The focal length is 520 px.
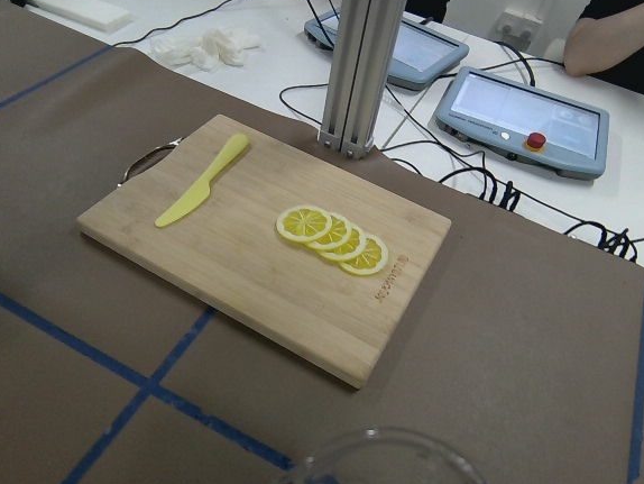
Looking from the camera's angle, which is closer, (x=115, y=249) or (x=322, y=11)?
(x=115, y=249)

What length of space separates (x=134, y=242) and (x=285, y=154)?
21.1 cm

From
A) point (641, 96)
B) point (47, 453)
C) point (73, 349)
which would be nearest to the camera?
point (47, 453)

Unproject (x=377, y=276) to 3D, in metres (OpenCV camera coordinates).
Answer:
(0.056, 0.035, 0.525)

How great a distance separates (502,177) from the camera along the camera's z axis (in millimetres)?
845

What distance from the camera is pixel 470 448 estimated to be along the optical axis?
0.437 metres

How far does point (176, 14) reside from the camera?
1081 millimetres

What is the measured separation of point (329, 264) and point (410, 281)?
8.4cm

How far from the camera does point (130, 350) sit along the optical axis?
45.9 cm

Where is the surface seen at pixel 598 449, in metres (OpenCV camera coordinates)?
(0.242, 0.182, 0.450)

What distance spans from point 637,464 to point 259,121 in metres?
0.560

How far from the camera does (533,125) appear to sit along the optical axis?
36.10 inches

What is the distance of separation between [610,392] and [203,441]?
0.377m

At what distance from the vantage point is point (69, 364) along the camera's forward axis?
444 mm

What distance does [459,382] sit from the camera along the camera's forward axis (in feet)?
1.567

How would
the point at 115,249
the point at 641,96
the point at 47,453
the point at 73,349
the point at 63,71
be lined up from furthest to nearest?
1. the point at 641,96
2. the point at 63,71
3. the point at 115,249
4. the point at 73,349
5. the point at 47,453

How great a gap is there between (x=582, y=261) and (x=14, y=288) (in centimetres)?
60.2

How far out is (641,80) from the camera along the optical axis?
111.3 centimetres

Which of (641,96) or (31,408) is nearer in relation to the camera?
(31,408)

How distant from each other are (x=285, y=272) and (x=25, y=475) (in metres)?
0.263

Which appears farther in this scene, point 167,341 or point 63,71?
point 63,71

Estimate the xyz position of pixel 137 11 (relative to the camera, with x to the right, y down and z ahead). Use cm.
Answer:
(-37.9, -47.3, 106.6)

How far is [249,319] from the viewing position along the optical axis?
0.478m
